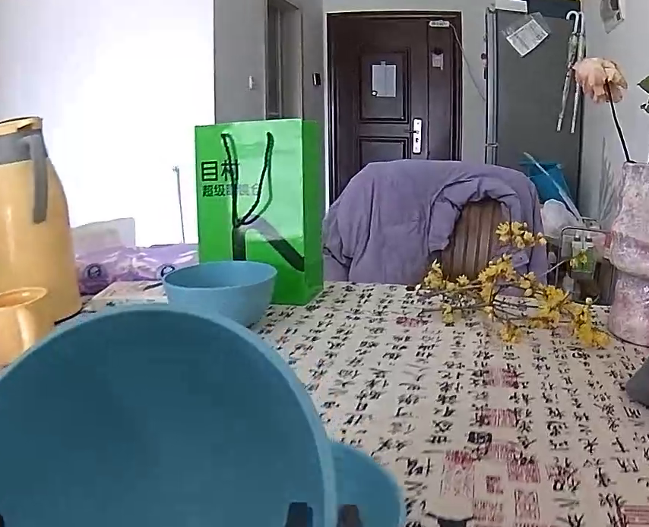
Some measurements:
1. What depth would a depth sensor at the camera report for point column 560, row 92? I need it in cm. Format: JSON
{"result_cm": 290.1}
2. Estimate how far from the lens point column 390, row 270 is. I need it in cm. Format: JSON
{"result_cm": 138.3}
3. Tell me the distance from the viewpoint to point column 264, row 142. I need it in cm. Format: JSON
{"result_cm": 77.8}
4. need distance point column 11, row 256 to point column 476, row 143
I need it in cm. Format: JSON
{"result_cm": 440.4}
5. How distant is point column 276, row 289 from point column 264, row 142? I need it in cm. Format: JSON
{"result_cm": 21.2}
6. is point column 276, row 289 closer than 160 centimetres to the camera
Format: JSON
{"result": true}
